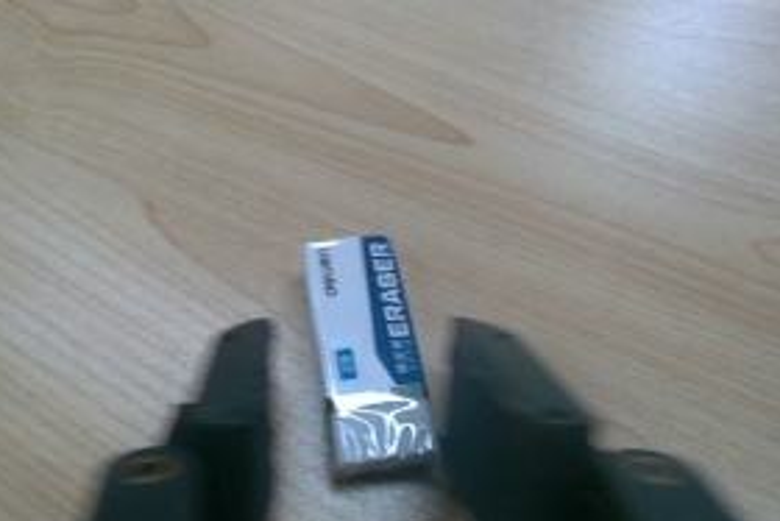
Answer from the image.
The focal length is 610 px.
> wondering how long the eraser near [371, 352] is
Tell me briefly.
Roughly 4.3 centimetres at its longest.
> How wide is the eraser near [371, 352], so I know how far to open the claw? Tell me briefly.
Something like 1.7 centimetres.
